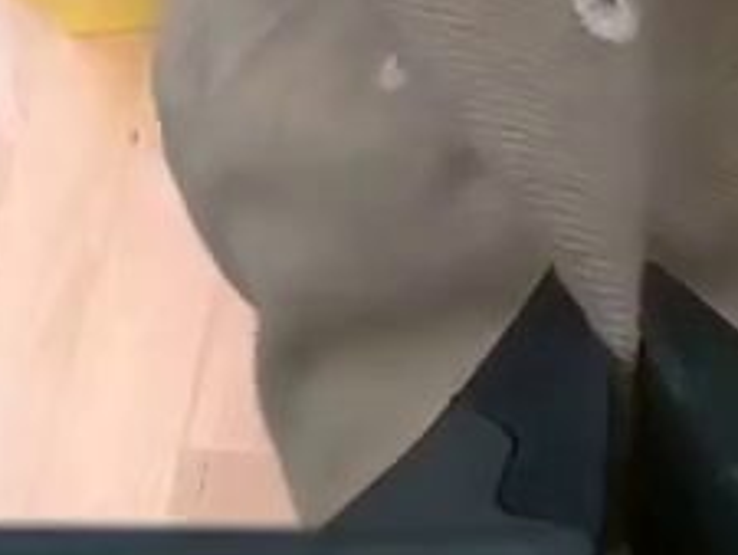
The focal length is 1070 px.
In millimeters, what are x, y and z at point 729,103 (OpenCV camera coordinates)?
(39, -18, 109)

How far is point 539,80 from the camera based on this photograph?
0.323 ft

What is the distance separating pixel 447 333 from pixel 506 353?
3.4 centimetres

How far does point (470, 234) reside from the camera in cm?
11.2

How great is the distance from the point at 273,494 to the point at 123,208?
12.3 centimetres

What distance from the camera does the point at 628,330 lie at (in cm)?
8.8

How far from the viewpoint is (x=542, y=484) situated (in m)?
0.065

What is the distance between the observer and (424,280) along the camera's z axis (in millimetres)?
118

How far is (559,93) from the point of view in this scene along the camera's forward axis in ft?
0.321

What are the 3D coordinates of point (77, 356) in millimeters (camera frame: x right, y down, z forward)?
(-97, 25, 379)

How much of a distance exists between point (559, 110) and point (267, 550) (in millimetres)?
69

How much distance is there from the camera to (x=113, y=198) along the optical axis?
0.401 meters

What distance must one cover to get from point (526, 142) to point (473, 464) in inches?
1.55

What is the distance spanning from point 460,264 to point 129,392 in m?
0.271

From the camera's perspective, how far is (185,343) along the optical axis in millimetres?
369

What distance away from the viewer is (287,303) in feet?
0.423

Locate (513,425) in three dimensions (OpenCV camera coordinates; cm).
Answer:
(1.0, 1.0, 7.3)
